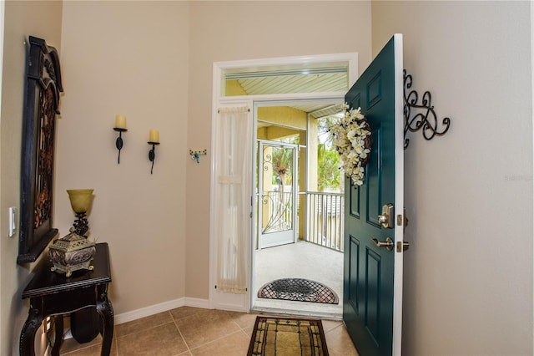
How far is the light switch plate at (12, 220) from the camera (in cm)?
110.1
